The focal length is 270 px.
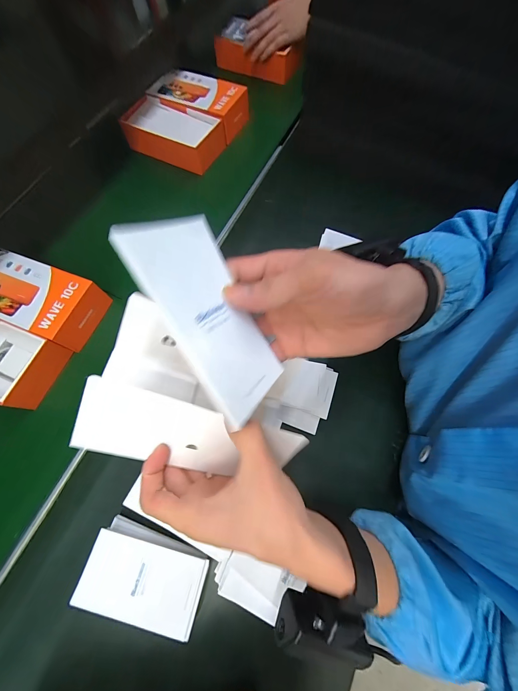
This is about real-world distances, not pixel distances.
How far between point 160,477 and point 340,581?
15.1 cm

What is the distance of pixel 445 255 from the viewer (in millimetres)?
245

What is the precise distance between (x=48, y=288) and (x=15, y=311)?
5.2 centimetres

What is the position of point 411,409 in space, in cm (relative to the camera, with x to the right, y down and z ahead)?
(19.6, 8.2, 34.7)

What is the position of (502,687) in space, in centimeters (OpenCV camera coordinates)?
(17.9, 25.2, 19.9)

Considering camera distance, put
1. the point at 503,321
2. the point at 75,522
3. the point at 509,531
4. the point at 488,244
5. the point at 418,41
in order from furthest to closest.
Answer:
the point at 418,41
the point at 75,522
the point at 488,244
the point at 503,321
the point at 509,531

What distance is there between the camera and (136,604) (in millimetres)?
273

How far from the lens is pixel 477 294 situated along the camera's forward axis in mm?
246

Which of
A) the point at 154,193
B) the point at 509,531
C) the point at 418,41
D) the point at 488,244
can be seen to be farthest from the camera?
the point at 154,193

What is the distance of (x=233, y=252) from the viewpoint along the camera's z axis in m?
0.486

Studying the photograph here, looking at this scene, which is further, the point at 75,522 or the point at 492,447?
the point at 75,522

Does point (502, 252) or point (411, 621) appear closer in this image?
point (411, 621)

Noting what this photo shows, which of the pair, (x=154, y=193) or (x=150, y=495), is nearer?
(x=150, y=495)

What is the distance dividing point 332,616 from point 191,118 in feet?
2.516

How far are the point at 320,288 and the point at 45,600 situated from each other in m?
0.429

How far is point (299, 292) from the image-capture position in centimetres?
17.4

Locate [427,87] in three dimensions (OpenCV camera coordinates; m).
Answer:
(0.229, -0.351, 0.367)

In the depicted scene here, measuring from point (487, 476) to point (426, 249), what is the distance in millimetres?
197

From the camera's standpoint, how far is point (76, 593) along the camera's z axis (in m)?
0.273

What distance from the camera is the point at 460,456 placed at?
0.231 meters

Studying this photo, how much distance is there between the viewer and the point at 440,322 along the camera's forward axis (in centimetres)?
25.7

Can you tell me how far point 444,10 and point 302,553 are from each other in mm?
606

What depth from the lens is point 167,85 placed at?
569 millimetres
